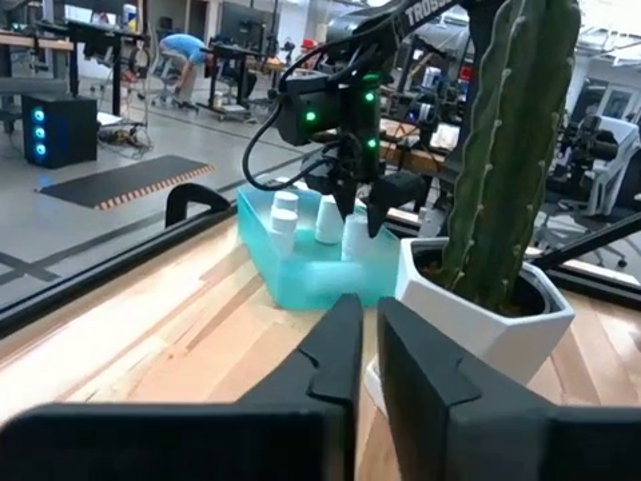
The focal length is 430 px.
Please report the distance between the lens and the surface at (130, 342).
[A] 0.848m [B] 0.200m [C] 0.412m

C

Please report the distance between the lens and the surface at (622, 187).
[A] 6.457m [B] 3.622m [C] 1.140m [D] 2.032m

B

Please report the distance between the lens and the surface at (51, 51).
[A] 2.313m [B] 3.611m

B

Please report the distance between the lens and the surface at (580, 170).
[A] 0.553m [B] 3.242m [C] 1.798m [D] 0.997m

C

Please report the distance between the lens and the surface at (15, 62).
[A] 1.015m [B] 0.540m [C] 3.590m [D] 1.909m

C

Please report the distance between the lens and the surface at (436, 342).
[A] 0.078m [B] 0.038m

A

